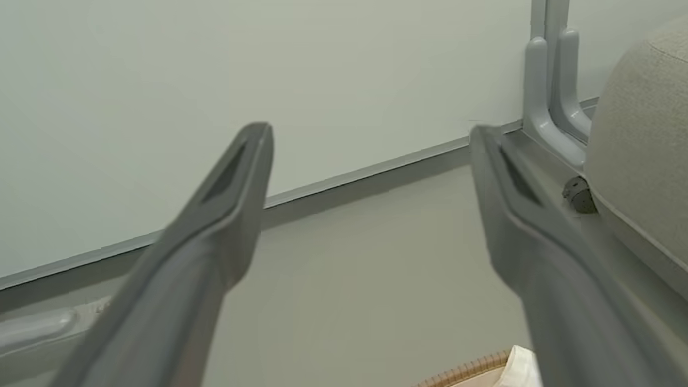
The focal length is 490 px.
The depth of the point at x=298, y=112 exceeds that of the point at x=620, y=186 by 138 mm.
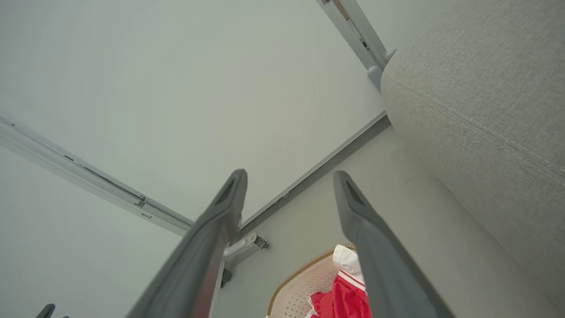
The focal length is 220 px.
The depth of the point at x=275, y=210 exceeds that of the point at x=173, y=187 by 137 mm.
